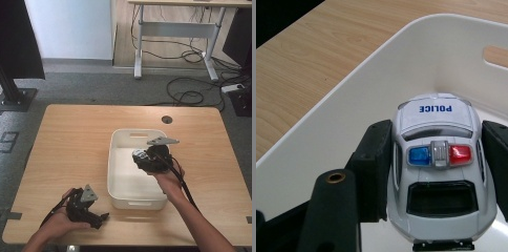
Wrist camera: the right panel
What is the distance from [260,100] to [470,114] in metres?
0.325

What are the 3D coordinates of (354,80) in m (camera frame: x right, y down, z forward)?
(-0.021, -0.036, 0.187)

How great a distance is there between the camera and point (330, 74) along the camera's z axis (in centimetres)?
34.1

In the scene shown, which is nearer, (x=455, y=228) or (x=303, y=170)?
(x=455, y=228)

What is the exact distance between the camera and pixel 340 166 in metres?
0.208

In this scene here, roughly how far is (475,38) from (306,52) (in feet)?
0.916

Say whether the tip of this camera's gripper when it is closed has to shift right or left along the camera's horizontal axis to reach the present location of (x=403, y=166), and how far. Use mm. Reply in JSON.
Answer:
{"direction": "left", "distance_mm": 18}

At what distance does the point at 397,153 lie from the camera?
0.091 metres

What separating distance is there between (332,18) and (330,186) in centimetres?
43.0

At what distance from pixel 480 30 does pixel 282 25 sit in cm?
115.2

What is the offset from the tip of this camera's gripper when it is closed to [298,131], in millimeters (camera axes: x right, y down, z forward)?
(-83, -4, 58)

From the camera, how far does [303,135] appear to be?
0.172 m

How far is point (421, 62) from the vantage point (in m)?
0.234

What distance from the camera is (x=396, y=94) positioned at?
0.229 m

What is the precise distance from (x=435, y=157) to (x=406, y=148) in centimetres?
1.2

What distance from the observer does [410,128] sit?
88 millimetres

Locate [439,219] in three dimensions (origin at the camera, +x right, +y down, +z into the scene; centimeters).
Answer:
(1.9, 3.1, 7.3)

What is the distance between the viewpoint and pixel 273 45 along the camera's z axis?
42.3 centimetres

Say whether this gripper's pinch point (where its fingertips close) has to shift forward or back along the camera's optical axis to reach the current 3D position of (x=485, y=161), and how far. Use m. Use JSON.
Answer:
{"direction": "back", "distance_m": 0.024}

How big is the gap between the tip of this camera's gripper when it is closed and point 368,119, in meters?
0.112

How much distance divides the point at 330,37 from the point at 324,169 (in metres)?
0.277

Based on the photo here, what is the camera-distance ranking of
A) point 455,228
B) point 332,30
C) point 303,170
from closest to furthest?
point 455,228
point 303,170
point 332,30

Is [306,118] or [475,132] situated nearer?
[475,132]

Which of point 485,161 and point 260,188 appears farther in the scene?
point 260,188

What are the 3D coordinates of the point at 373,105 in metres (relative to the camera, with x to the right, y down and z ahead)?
(-0.007, -0.019, 0.212)

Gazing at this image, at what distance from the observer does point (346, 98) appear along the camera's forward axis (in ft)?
0.616

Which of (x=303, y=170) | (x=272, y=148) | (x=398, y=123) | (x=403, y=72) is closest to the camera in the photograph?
(x=398, y=123)
